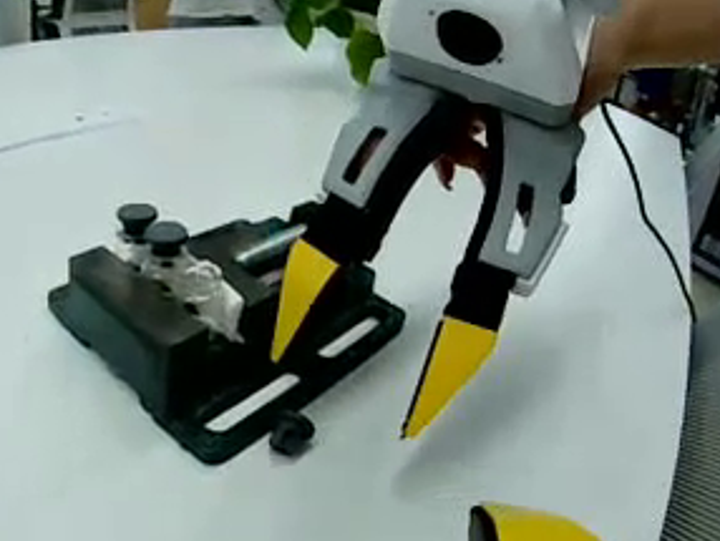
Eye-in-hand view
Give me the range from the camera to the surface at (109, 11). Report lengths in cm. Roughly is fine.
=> ~281 cm
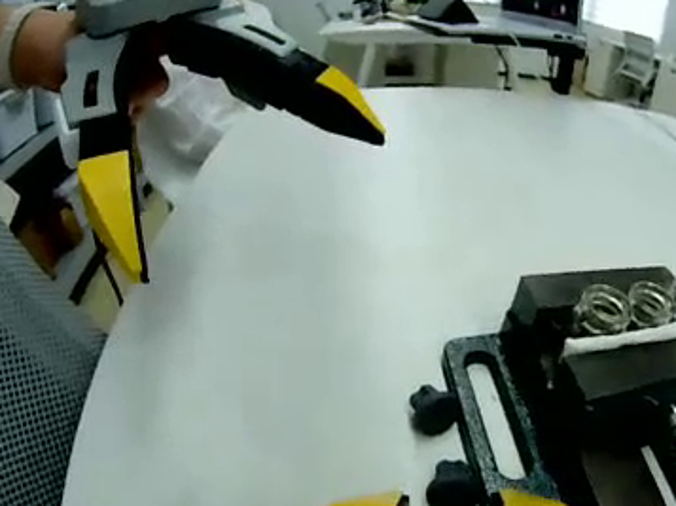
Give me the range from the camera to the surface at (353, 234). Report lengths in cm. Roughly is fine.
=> ~25 cm
